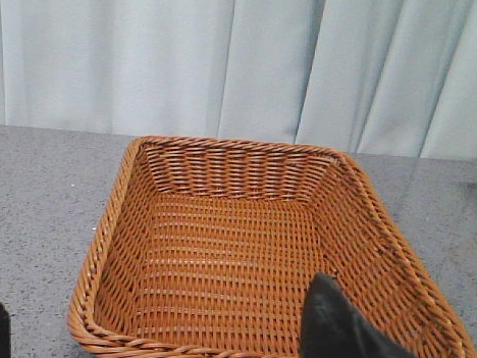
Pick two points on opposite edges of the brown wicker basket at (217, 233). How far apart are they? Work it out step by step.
Physical size ≈ 24.3 cm
Edges: (85, 261), (434, 283)
Size in pixels = √((434 - 85)² + (283 - 261)²) = 350 px
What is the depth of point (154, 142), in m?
0.557
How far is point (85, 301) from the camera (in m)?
0.309
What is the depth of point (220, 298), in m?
0.410
